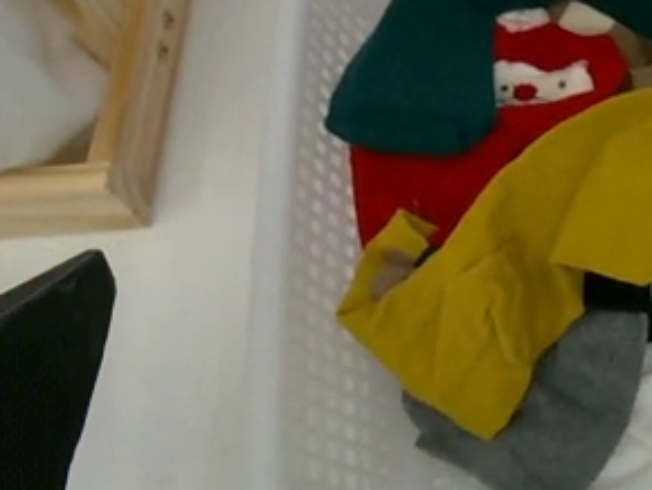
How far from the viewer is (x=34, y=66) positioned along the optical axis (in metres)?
0.445

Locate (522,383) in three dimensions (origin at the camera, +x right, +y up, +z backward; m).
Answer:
(0.085, -0.059, -0.383)

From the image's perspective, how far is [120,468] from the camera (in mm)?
464

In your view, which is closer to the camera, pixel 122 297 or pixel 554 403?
pixel 554 403

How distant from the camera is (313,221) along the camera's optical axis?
0.392 metres

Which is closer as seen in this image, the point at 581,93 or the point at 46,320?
the point at 46,320

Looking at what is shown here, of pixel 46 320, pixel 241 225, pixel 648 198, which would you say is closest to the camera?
pixel 46 320

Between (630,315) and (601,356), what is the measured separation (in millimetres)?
22

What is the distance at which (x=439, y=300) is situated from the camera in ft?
1.230

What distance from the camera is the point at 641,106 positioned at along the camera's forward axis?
0.333 m

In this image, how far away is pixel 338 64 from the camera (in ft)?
1.440

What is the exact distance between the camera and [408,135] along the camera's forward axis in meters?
0.399

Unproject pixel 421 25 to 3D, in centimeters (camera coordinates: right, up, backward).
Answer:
(4.6, 10.5, -41.2)

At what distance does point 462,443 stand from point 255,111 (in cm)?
23.8

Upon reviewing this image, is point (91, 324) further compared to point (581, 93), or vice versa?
point (581, 93)

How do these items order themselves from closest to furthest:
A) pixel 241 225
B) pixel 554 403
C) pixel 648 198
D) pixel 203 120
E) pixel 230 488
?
pixel 648 198
pixel 554 403
pixel 230 488
pixel 241 225
pixel 203 120

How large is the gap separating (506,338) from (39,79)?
0.867 feet

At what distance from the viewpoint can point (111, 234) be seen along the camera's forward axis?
526 millimetres

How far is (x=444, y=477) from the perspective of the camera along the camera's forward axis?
1.331 ft

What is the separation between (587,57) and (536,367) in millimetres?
147

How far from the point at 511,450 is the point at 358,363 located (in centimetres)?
7.7

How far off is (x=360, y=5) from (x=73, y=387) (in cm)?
36.6

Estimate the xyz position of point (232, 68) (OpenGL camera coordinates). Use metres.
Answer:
(-0.058, 0.111, -0.551)
